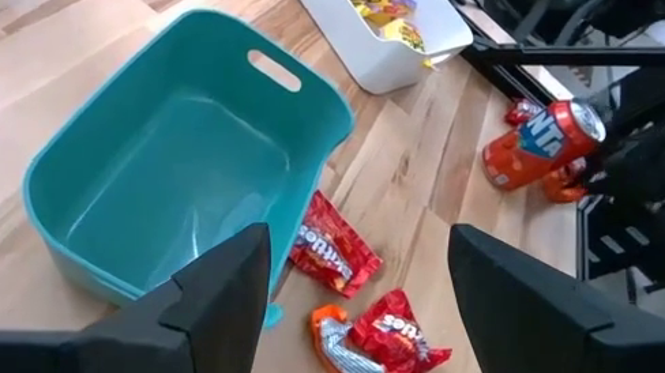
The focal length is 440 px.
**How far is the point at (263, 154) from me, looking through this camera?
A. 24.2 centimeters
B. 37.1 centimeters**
B

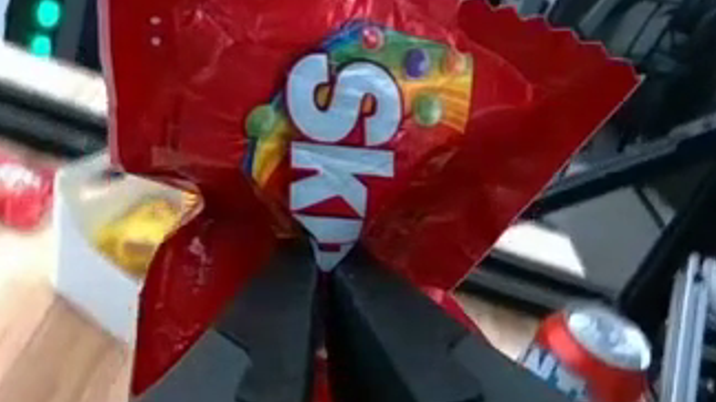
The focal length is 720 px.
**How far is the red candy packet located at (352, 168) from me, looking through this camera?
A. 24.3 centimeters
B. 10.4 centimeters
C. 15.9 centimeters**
B

